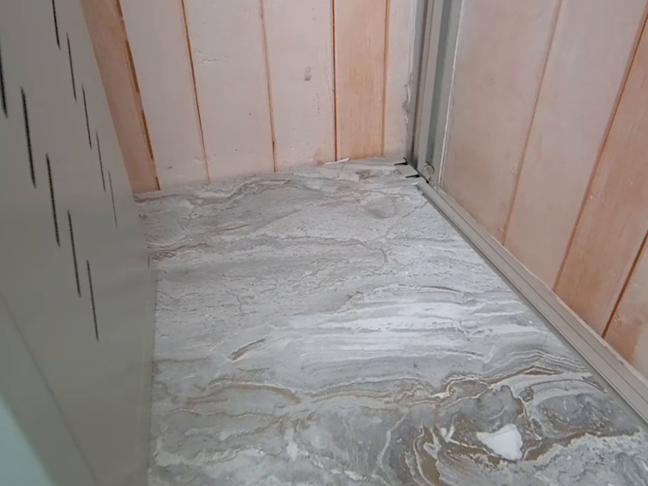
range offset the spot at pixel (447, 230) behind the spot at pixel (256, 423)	14.6 centimetres
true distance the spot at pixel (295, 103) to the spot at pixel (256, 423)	33.4 centimetres
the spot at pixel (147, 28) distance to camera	42.9 centimetres
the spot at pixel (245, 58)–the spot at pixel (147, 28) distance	8.6 centimetres
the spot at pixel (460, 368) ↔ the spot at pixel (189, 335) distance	16.2 centimetres
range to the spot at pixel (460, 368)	26.5 centimetres
